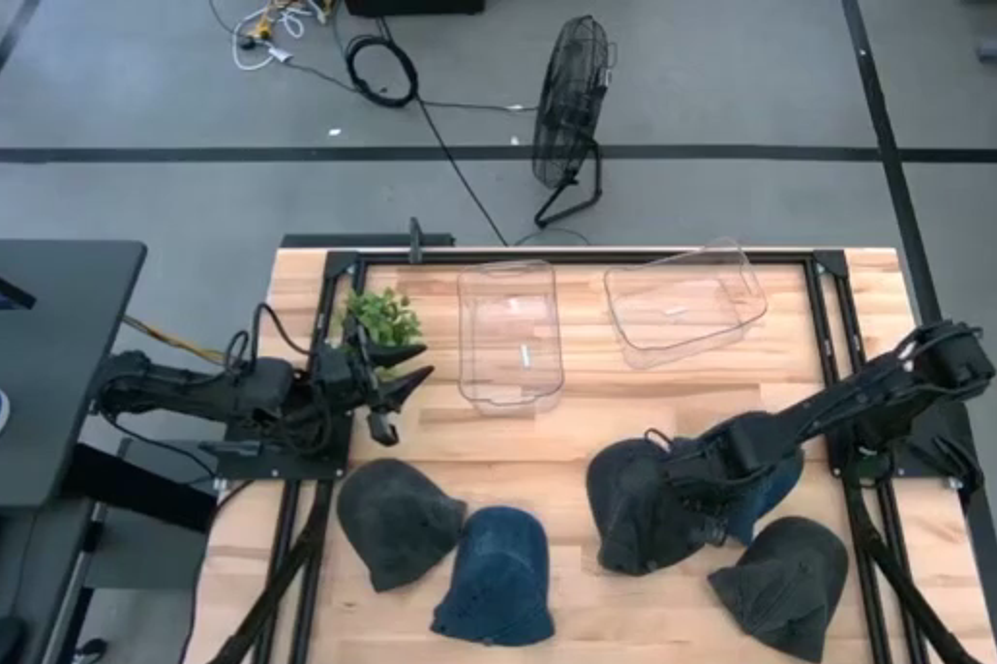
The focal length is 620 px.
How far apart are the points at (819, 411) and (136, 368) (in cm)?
88.9
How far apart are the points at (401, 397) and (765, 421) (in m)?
0.474
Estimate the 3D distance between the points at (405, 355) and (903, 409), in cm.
66.8
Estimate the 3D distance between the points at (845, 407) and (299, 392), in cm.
65.5
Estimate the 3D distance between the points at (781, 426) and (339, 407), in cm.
56.0
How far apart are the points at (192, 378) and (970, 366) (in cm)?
96.0
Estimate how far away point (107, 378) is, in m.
0.881
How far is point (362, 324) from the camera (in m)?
0.862
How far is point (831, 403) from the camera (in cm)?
69.9
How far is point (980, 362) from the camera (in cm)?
66.1
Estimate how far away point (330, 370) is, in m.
0.751
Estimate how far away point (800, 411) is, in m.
0.721
